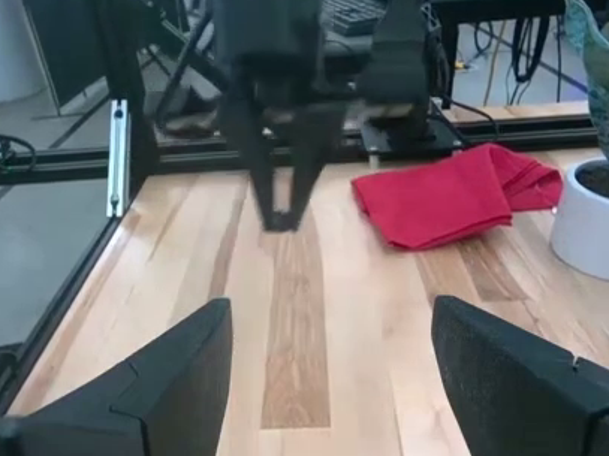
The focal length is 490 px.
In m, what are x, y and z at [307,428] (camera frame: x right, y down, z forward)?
(0.002, 0.132, 0.319)

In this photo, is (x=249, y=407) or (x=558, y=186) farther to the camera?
(x=558, y=186)

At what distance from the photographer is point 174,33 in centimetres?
59.2

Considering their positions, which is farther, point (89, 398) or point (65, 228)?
point (65, 228)

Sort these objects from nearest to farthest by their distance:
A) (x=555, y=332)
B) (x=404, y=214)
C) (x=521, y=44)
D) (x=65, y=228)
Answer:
(x=555, y=332) → (x=404, y=214) → (x=521, y=44) → (x=65, y=228)

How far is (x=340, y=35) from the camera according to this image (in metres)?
1.027

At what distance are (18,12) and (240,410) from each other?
4.183 m

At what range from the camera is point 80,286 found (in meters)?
0.463

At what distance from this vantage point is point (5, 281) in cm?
190.9

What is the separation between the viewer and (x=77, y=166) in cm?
67.7

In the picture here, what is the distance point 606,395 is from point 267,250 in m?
0.438

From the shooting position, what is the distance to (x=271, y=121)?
1.057 ft

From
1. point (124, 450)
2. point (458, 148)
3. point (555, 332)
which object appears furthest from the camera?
point (458, 148)

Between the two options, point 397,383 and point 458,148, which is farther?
point 458,148

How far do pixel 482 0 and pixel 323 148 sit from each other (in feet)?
2.658

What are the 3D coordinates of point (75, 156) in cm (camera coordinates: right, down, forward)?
(-34.0, -10.6, 70.6)

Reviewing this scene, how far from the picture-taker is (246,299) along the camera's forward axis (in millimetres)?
432

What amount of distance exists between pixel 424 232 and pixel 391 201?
6.4cm

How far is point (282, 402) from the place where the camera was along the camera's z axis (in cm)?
33.7

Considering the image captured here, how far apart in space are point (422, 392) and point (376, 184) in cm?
28.4

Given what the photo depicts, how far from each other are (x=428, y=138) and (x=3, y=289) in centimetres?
186.0

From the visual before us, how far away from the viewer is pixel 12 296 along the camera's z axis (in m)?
1.820

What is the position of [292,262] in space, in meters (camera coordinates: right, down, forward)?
(-0.012, 0.034, 0.477)
